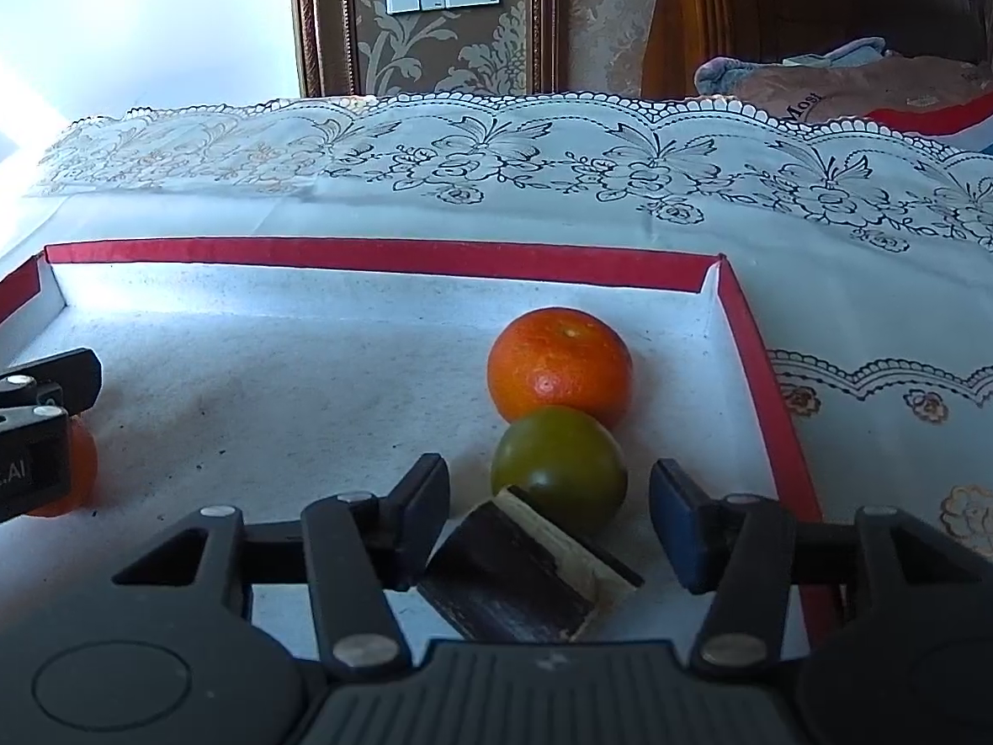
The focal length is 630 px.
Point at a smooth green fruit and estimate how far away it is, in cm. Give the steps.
Position in the image: (557, 454)
Edges: (504, 435), (624, 496)
Apparent size = sqrt((624 - 504)**2 + (496 - 435)**2) = 135 px
Real size ~ 3.3 cm
Distance = focal length * real size / apparent size = 630 * 3.3 / 135 = 15.4 cm
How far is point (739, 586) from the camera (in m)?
0.069
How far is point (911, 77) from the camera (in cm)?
114.8
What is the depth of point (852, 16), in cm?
126.1
